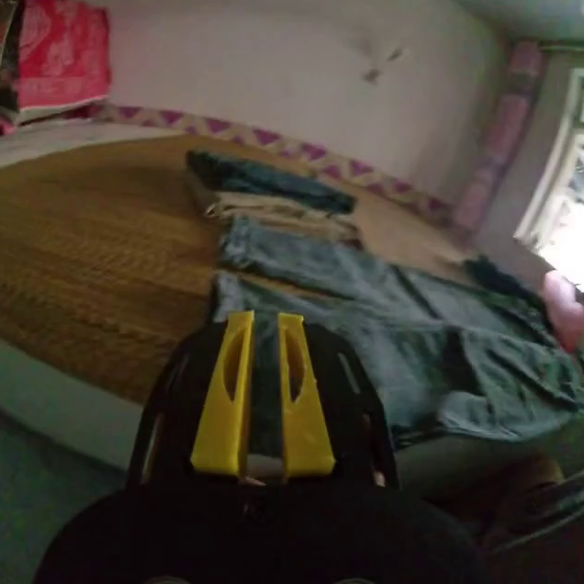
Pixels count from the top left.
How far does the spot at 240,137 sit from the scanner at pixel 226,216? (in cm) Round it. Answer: No scanner visible
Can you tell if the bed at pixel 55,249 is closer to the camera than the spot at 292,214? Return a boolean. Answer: True
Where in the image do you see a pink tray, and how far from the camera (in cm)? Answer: Can't see any pink tray
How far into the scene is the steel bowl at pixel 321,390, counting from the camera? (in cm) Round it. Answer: Not in the image
